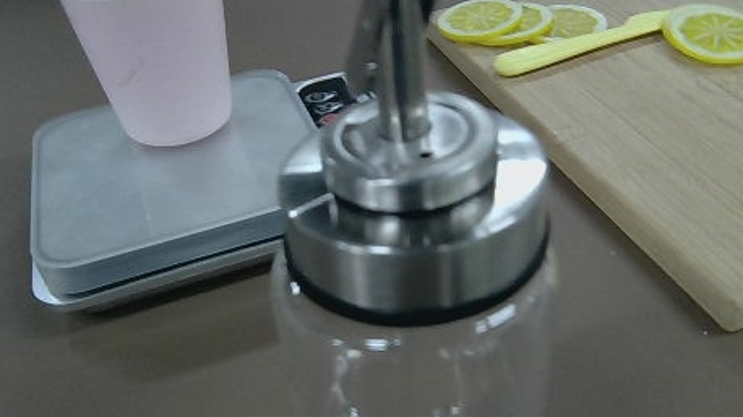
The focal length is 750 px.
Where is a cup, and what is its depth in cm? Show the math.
Pixel: (140, 4)
Endpoints: (85, 52), (224, 38)
Apparent size = √((224 - 85)² + (52 - 38)²) = 140 px
Physical size ≈ 6.4 cm
Depth = focal length × physical size / apparent size = 750 × 6.4 / 140 = 34.3 cm
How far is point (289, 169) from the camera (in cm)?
15.0
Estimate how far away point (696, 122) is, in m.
0.406
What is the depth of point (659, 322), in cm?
32.3
